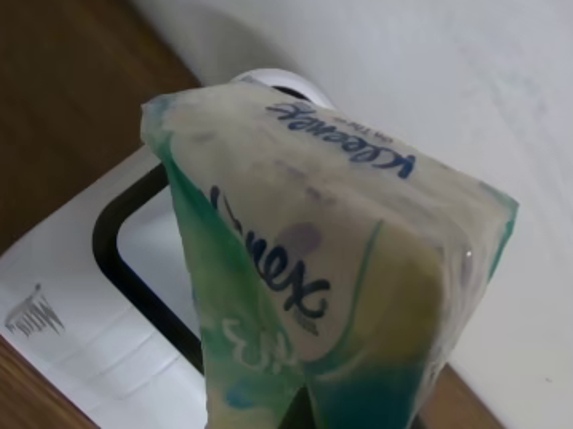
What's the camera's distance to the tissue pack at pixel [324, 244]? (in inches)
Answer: Depth: 2.7 in.
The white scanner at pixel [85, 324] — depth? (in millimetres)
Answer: Around 159 mm.
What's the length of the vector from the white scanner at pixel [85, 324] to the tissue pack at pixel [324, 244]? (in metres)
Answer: 0.113 m or so.
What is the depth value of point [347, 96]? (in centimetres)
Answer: Maybe 22.5 cm.
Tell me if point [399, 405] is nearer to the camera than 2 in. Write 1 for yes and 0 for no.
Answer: 0
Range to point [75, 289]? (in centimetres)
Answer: Its depth is about 15.7 cm.
